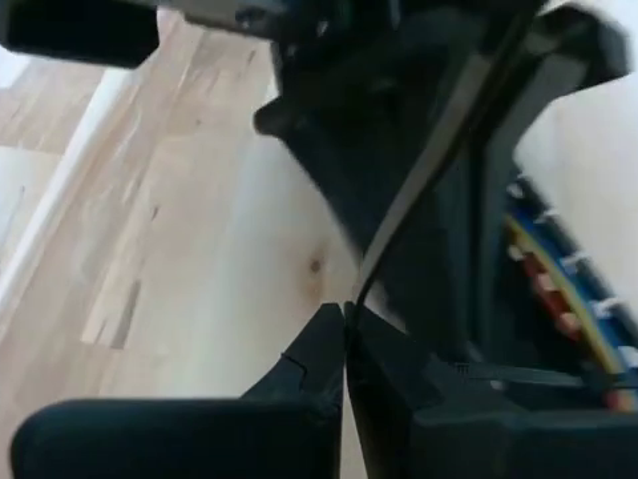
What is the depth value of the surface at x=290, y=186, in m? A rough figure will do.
0.19 m or so.
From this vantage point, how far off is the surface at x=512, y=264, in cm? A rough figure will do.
About 14 cm.
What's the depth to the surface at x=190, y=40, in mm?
227 mm from the camera.
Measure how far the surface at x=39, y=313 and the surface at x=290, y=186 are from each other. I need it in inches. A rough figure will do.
I'd say 4 in.
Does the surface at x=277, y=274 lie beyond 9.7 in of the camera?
Nope
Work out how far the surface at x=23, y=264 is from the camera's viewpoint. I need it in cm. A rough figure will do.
Looks like 17 cm.
